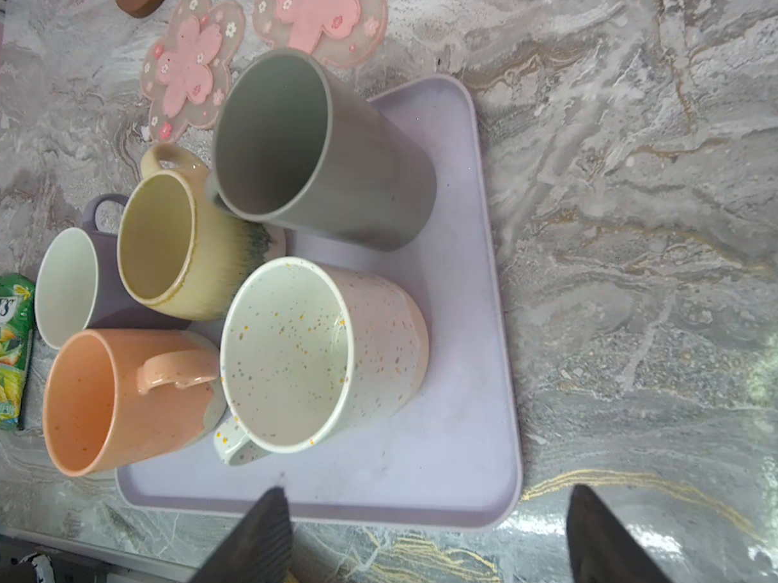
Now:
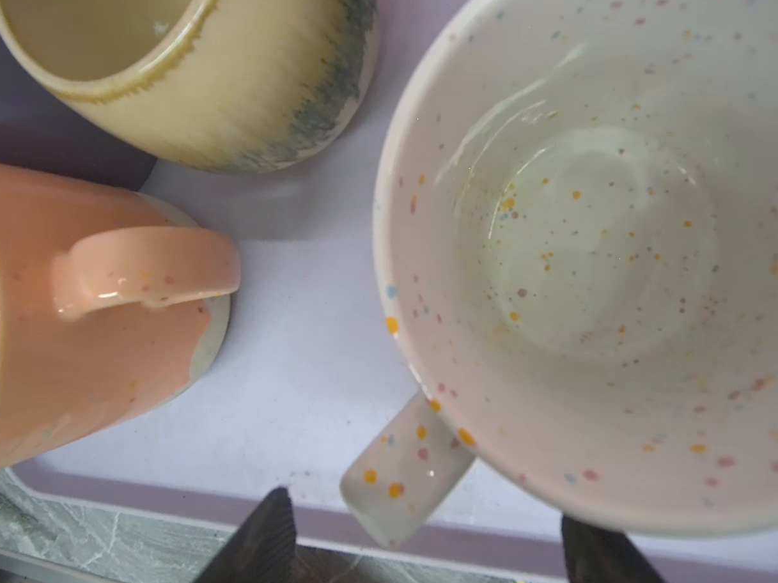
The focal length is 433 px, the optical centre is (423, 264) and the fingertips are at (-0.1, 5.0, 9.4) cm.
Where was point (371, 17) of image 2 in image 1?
[267, 246]
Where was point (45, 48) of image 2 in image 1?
[137, 285]
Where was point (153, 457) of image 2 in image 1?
[192, 478]
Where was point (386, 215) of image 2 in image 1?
[225, 342]
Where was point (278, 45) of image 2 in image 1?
[217, 275]
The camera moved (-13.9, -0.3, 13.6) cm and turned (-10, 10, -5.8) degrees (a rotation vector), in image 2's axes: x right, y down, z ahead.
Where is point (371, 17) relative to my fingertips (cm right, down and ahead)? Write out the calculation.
Match in image 1: (267, 246)
Lens distortion: small
Corrected for the turn = (267, 246) rotated by (10, -10, 5.8) degrees = (176, 142)
Disparity in x = 176 - 371 = -195 px
Pixels from centre = 176 - 423 = -247 px
Depth = (focal length * move right - pixels from centre * move ahead) / disparity = (433 * (-13.9) - (-247) * 13.6) / (-195) = (-6018.7 - (-3359.2)) / (-195) = -2659.5 / (-195) = 13.6 cm
Right of the camera ~ -1.7 cm
Down from the camera ~ -7.3 cm
From the fingertips = (right, down, depth) - fingertips = (-1.7, -7.3, 13.6) - (-0.1, 5.0, 9.4) = (-1.6, -12.3, 4.2) cm
Between the fingers? no
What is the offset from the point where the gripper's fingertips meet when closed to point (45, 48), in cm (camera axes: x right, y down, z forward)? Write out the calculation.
Match in image 1: (137, 285)
Lens distortion: small, but non-square pixels can throw off triangulation
Estimated depth ~ 11.6 cm
Right of the camera ~ -10.2 cm
Down from the camera ~ -5.4 cm
From the fingertips = (right, down, depth) - fingertips = (-10.2, -5.4, 11.6) - (-0.1, 5.0, 9.4) = (-10.1, -10.4, 2.2) cm
Between the fingers? no
